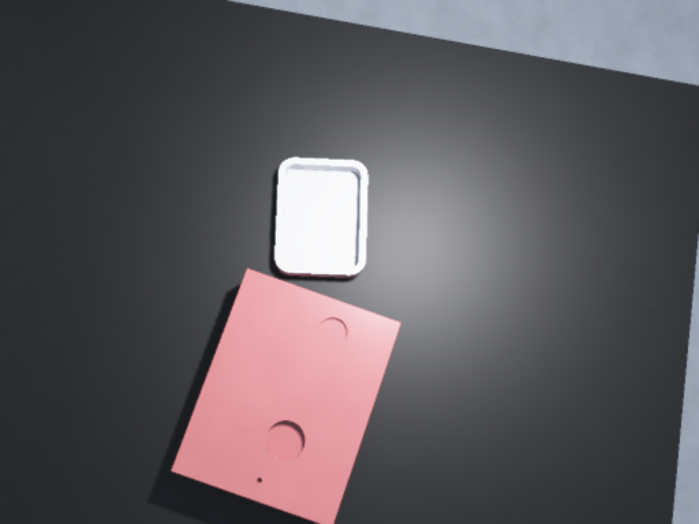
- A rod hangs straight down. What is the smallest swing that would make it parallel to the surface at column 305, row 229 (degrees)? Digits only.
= 90
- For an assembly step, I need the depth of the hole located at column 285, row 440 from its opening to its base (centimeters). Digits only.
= 0.9
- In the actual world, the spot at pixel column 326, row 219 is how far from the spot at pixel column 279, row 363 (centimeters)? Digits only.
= 16.3
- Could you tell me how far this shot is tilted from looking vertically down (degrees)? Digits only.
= 11
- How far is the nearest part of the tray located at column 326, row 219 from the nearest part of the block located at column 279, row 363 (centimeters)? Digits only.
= 1.5
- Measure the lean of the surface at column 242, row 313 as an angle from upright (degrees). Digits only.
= 90
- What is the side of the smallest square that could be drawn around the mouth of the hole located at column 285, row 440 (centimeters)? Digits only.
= 3.5
